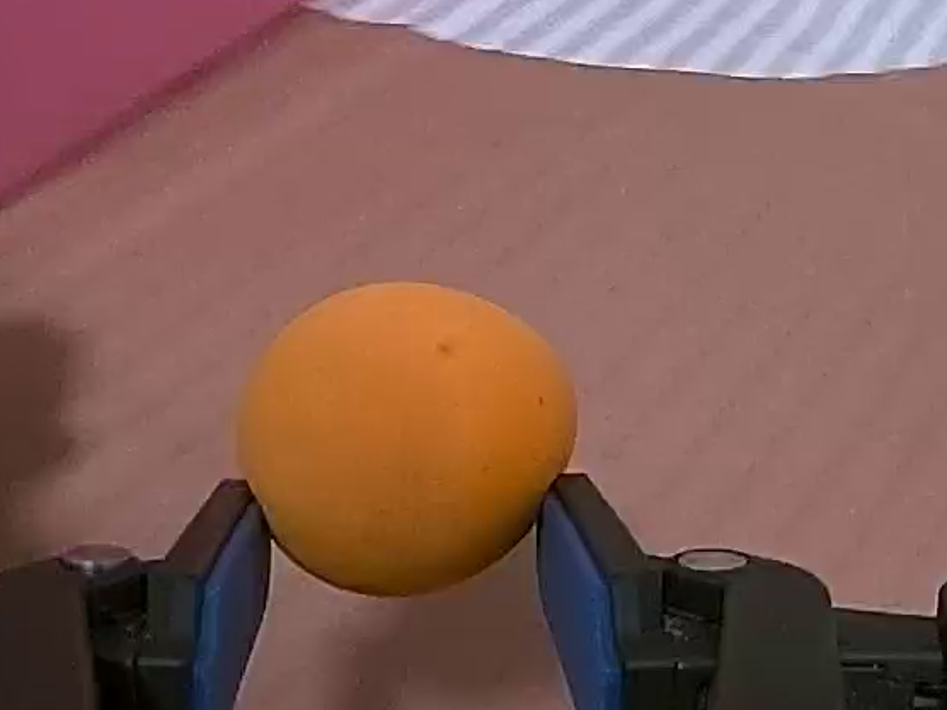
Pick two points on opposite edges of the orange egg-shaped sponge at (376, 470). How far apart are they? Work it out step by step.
Real size ≈ 3.5 cm
Opposite edges: (313, 572), (482, 300)
Size in pixels = sqrt((482 - 313)^2 + (572 - 300)^2) = 320 px
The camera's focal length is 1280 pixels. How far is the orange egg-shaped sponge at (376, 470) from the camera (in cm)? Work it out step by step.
Depth = focal length * real size / size in pixels = 1280 * 3.5 / 320 = 14.0 cm
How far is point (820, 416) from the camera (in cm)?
25.2
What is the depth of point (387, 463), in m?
0.131
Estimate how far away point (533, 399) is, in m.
0.138
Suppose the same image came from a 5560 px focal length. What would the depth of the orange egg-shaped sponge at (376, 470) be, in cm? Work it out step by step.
Depth = focal length * real size / size in pixels = 5560 * 3.5 / 320 = 60.8 cm
